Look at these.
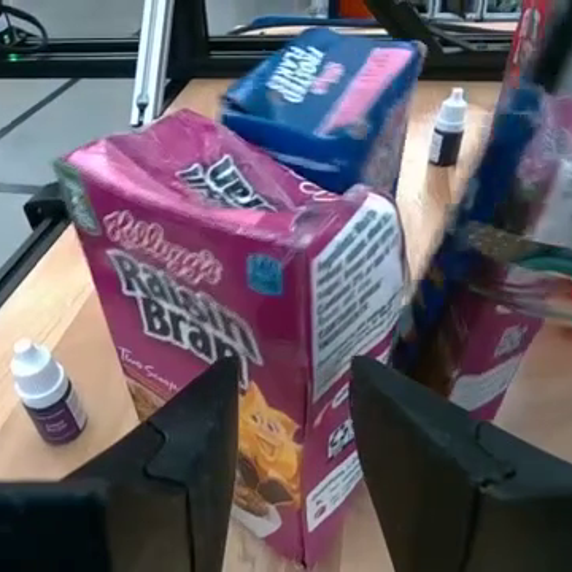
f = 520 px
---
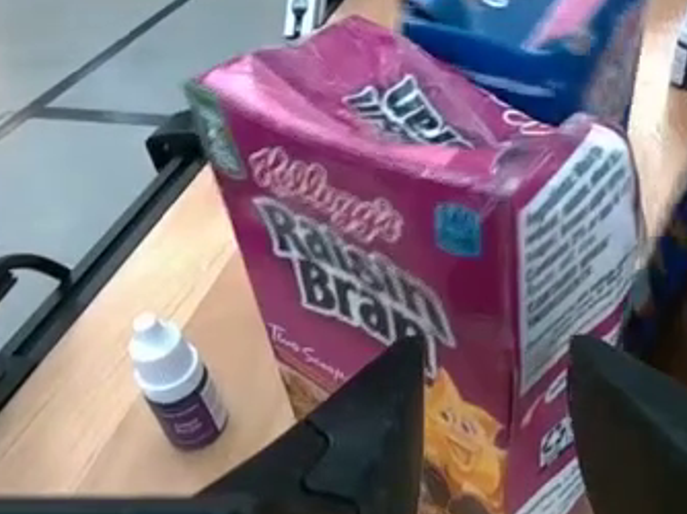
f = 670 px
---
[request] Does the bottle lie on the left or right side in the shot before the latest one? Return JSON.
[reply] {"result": "left"}
